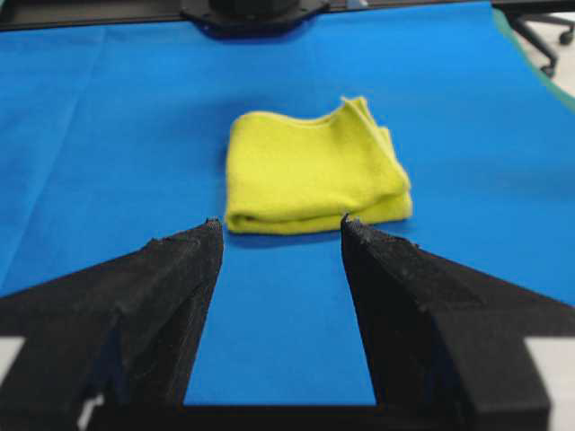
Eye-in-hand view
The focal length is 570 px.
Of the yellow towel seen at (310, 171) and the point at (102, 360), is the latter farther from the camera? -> no
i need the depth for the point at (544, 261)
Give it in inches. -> Somewhere near 16.7 in.
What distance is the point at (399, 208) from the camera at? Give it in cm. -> It's about 45.1 cm away.
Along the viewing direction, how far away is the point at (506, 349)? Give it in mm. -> I'd say 88 mm.
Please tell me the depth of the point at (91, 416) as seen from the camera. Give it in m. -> Somewhere near 0.084 m.
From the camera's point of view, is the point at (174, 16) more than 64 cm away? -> yes
